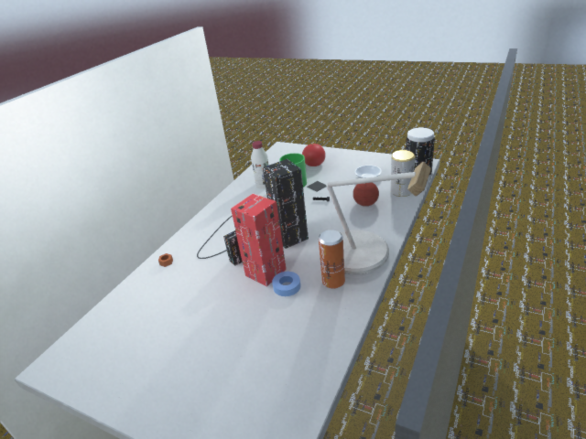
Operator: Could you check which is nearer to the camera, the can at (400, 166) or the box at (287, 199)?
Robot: the box
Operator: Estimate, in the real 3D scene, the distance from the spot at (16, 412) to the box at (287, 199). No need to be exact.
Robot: ~3 feet
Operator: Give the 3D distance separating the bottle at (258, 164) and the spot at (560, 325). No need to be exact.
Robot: ~5 feet
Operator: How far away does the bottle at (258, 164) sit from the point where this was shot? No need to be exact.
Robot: ~4 feet
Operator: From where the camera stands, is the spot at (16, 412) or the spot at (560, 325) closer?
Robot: the spot at (16, 412)
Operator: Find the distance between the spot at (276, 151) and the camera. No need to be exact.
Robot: ~5 feet
